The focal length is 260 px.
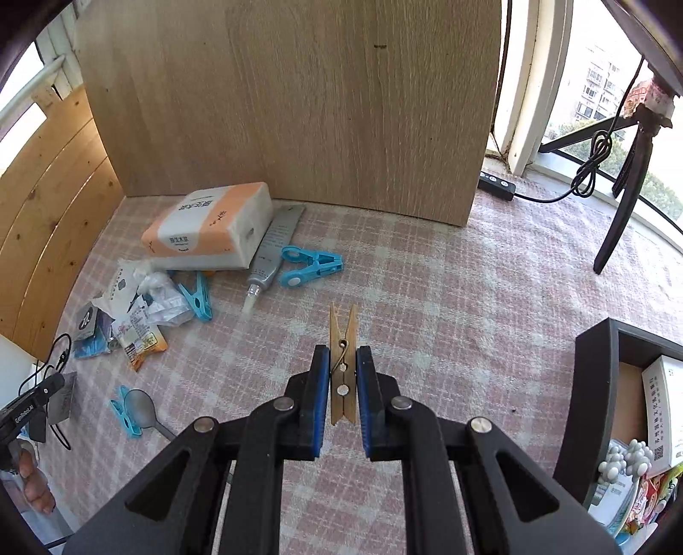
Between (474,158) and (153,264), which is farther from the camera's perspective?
(153,264)

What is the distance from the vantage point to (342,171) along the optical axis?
0.219 m

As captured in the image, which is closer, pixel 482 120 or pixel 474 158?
pixel 482 120

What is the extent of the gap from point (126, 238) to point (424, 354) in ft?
1.369

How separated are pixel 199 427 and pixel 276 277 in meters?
0.169

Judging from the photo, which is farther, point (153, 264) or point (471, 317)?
point (153, 264)

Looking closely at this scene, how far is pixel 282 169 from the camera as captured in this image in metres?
0.234

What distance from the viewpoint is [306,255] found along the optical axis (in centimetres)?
21.4

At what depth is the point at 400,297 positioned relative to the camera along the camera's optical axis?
200 millimetres

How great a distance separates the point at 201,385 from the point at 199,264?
10.3 centimetres

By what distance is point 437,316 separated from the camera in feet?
0.619

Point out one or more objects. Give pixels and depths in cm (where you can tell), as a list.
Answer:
- dark storage box (598, 405)
- wooden clothespin (343, 366): 11.5 cm
- tissue pack (211, 226): 17.8 cm
- black stand leg (623, 213)
- glue tube (273, 252): 22.4 cm

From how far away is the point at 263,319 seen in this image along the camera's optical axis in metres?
0.206

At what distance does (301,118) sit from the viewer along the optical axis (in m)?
0.187

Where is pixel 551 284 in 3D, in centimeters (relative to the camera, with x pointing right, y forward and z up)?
(19.0, 18.4, 0.0)

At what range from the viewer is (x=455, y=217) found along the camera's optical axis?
216mm

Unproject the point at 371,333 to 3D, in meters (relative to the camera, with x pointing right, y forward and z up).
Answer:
(0.022, 0.190, -0.036)

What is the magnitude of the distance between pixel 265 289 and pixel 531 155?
33.6cm
